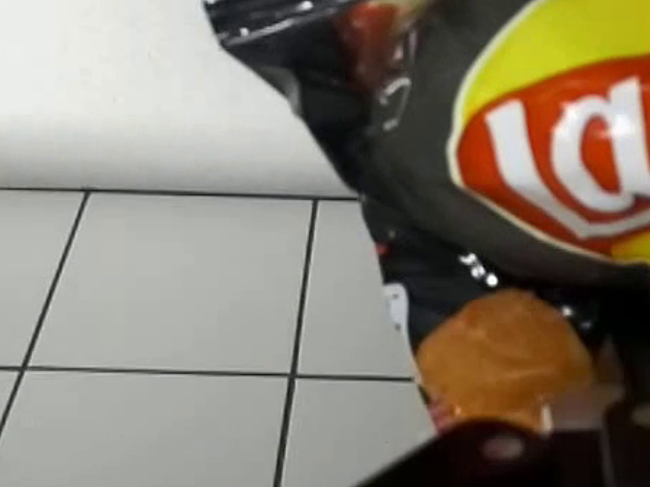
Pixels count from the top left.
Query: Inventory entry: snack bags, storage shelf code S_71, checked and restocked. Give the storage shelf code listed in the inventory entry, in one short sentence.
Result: The storage shelf code is S_71.
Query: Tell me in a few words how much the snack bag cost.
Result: Can't tell from the photo
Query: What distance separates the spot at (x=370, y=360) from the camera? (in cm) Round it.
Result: Approximately 82 cm
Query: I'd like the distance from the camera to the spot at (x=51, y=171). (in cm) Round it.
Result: Approximately 97 cm
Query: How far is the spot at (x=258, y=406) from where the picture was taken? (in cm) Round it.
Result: Approximately 80 cm
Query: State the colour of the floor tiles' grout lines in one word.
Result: Black
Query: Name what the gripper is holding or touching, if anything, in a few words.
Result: A bag of Lay's chips
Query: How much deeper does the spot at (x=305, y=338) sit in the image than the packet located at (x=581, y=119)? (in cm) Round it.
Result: Approximately 71 cm
